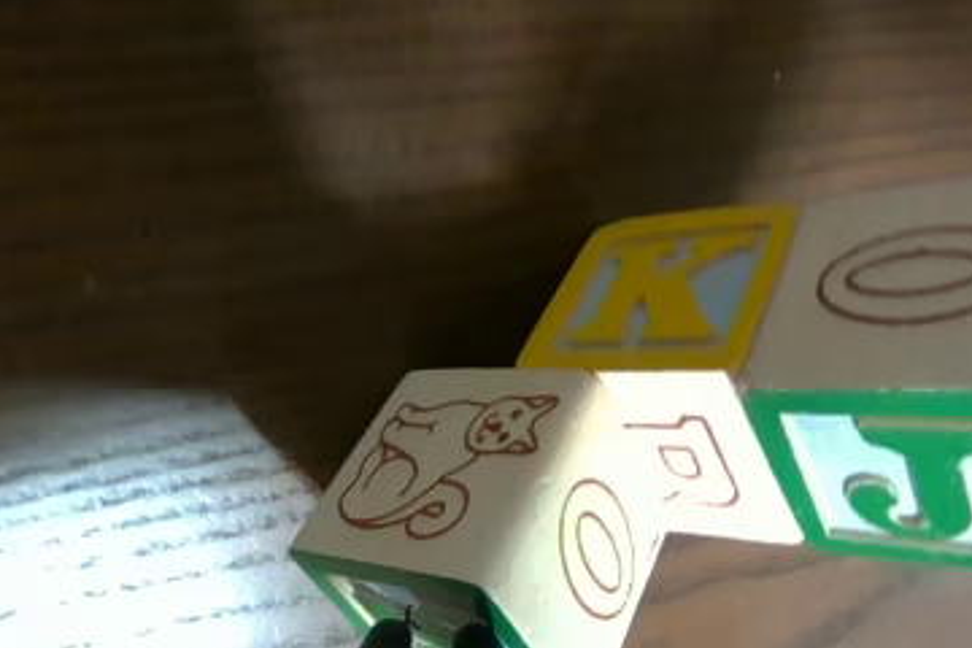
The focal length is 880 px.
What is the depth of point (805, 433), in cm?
8.9
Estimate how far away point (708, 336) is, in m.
0.10
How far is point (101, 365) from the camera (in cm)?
10.5
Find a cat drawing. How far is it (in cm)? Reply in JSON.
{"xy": [436, 438], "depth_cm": 10.1}
